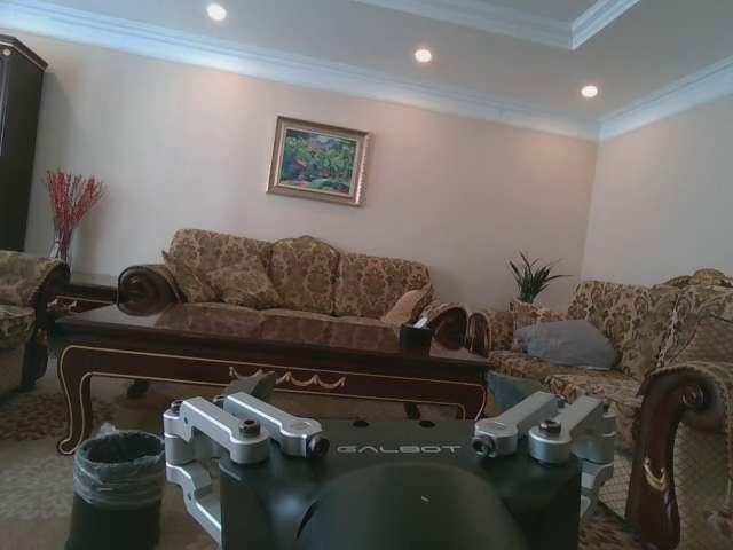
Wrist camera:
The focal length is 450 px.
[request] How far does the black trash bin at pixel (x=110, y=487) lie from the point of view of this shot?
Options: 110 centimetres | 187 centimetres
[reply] 110 centimetres
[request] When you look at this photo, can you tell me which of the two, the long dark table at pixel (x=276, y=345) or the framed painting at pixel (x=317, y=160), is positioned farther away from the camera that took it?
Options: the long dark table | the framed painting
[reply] the framed painting
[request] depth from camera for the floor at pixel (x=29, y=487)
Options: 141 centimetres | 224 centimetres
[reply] 141 centimetres
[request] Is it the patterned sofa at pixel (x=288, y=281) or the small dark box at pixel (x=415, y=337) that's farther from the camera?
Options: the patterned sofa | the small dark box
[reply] the patterned sofa
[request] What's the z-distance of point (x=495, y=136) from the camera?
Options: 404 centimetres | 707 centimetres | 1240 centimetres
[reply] 404 centimetres
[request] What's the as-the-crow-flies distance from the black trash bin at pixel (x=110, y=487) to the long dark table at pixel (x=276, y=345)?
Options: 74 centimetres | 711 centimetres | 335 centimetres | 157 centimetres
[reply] 74 centimetres
